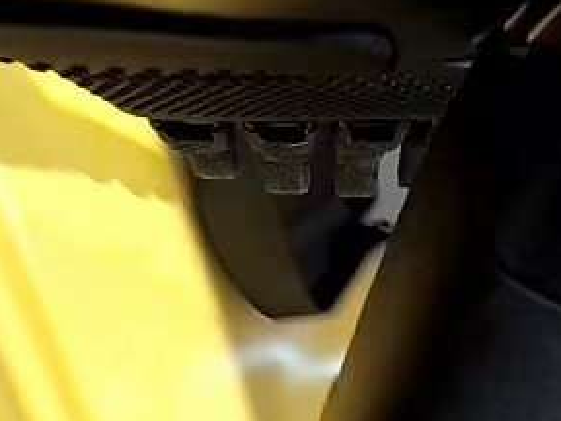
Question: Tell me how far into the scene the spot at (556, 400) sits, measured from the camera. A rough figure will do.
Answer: 7 cm.

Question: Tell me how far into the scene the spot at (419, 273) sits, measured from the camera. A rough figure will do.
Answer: 7 cm.

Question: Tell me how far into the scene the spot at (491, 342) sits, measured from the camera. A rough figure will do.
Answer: 7 cm.

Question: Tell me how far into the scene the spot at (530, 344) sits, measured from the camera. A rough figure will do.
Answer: 7 cm.

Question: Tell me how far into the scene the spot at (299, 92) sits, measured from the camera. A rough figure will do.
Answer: 8 cm.

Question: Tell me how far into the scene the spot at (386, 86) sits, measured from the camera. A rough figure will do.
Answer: 8 cm.

